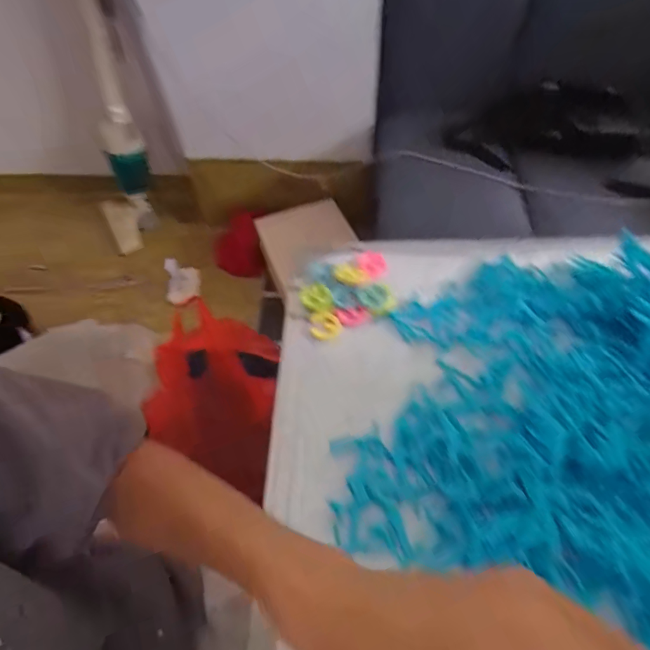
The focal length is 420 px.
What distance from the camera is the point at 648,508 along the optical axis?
0.876ft

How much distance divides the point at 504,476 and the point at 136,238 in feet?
4.645

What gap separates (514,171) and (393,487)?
0.738m

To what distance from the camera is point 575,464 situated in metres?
0.289

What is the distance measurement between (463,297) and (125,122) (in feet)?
3.802

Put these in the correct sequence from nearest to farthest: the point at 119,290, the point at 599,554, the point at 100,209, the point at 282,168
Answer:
the point at 599,554 < the point at 282,168 < the point at 119,290 < the point at 100,209

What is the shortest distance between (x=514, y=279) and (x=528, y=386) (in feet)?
0.394

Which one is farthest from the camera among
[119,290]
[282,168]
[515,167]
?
[119,290]

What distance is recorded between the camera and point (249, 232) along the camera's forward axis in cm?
116.2

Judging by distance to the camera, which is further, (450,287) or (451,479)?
(450,287)

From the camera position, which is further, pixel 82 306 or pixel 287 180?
pixel 82 306

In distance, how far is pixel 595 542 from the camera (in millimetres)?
263

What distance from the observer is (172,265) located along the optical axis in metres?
1.134

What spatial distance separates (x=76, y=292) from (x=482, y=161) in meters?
1.123

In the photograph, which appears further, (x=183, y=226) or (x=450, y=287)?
(x=183, y=226)

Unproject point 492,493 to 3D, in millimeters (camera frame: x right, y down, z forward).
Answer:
(115, 116, 290)

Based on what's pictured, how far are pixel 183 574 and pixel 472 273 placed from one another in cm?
40.2

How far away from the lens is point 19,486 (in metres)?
0.245

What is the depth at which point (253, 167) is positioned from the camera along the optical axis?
110.1 centimetres

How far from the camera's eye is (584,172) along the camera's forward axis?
808mm

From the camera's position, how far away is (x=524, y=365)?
35.5 centimetres

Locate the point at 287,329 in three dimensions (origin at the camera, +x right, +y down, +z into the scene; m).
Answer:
(-0.037, 0.004, 0.409)

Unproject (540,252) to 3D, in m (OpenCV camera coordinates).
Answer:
(0.227, -0.076, 0.443)
